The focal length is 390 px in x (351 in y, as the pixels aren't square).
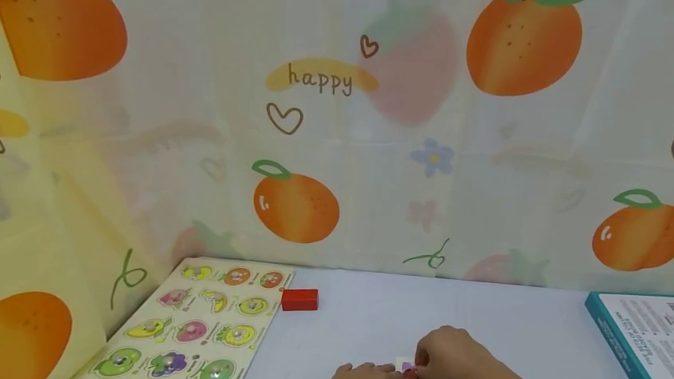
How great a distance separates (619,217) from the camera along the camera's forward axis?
1.969 feet

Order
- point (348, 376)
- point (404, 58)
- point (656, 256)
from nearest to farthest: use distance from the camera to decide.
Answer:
point (348, 376)
point (404, 58)
point (656, 256)

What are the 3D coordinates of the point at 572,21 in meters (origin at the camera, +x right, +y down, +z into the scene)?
(0.300, -0.239, 0.480)

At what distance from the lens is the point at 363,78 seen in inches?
22.12

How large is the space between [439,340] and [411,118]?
35.7cm

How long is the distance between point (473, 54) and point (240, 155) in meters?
0.404

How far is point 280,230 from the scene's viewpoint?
0.741 meters

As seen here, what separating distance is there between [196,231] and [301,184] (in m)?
0.259

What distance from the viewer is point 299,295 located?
0.681 meters

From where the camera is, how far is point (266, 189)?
70.6 cm

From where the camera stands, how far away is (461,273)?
0.726m

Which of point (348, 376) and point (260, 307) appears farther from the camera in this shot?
point (260, 307)

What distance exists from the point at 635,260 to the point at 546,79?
0.419m

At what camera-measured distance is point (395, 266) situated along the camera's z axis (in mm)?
742

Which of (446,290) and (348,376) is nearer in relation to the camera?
(348,376)

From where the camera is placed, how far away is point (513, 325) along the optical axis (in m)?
0.634

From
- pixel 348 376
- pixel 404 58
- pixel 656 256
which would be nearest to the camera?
pixel 348 376

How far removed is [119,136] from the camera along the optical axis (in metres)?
0.627

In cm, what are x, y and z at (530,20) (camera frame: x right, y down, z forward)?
(24.7, -24.0, 48.9)

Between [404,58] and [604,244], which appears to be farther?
[604,244]

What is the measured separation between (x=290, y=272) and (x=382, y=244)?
0.641 feet

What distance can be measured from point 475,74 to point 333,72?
0.197m

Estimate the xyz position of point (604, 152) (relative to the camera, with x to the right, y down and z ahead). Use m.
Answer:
(0.411, -0.066, 0.552)
